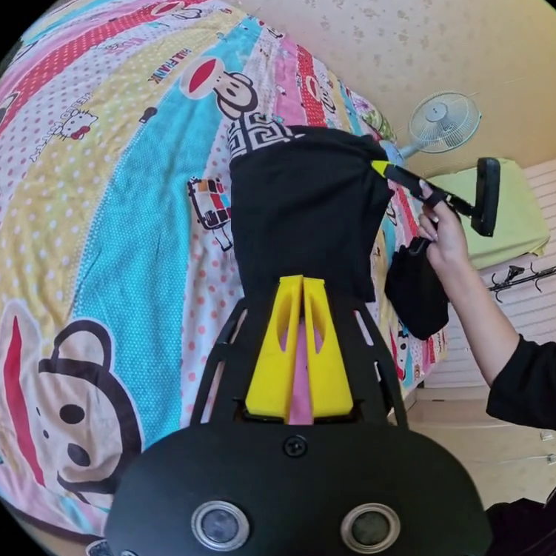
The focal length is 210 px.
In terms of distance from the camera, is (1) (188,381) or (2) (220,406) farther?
(1) (188,381)

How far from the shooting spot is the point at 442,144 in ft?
2.791

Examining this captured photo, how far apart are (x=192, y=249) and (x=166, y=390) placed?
15.1 centimetres

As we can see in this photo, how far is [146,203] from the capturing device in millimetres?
209

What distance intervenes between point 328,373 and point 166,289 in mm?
190

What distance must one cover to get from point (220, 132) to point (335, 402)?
1.300ft

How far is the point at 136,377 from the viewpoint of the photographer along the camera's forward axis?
158mm

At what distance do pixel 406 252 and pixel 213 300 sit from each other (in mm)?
637

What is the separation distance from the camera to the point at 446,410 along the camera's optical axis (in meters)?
1.481

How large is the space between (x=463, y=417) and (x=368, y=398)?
238.2cm

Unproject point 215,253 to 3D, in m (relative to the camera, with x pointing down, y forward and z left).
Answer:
(-0.030, 0.257, 0.078)

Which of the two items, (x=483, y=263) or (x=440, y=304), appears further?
(x=483, y=263)

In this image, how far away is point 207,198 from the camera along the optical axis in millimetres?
273

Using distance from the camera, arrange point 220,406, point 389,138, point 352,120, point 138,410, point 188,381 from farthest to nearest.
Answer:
point 389,138, point 352,120, point 188,381, point 138,410, point 220,406

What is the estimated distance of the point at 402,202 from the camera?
0.916 m

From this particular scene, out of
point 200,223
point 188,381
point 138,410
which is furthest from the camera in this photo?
point 200,223

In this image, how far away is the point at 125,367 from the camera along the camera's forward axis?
0.155 metres

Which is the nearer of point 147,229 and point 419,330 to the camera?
point 147,229

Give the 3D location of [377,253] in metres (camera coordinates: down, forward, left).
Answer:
(-0.074, 0.568, -0.292)

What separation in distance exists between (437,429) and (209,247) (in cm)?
207.9

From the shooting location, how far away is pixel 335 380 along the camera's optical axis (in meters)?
0.067

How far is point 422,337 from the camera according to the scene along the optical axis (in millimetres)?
588

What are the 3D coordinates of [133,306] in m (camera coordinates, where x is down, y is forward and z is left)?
(0.026, 0.177, 0.140)
